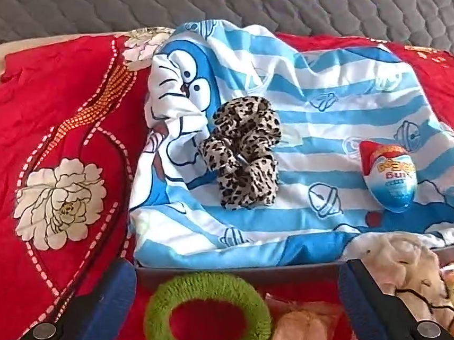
- If someone wrote a plus sign in front of their answer for the length of the blue striped cloth at (331,99) minus the length of the leopard scrunchie at (237,149), did they err?
a. no b. yes
- a
- A puck slides from the blue striped cloth at (331,99) horizontally toward the right border of the image. Will it go over the image's central vertical line?
a. yes b. no
- b
- If your backpack had only a little room left, which would be easier to squeeze in: the blue striped cloth at (331,99) or the leopard scrunchie at (237,149)?
a. the blue striped cloth b. the leopard scrunchie
- b
